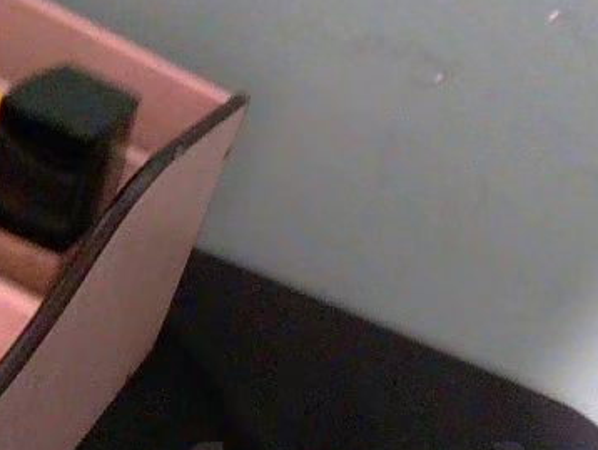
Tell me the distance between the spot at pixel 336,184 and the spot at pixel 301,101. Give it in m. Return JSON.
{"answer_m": 0.053}

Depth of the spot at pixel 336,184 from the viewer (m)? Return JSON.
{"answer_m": 0.383}

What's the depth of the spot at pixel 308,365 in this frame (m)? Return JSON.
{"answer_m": 0.355}

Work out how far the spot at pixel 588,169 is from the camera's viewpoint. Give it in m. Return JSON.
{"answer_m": 0.355}

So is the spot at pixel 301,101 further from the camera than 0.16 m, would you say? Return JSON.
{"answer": true}

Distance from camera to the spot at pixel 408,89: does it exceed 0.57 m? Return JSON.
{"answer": false}

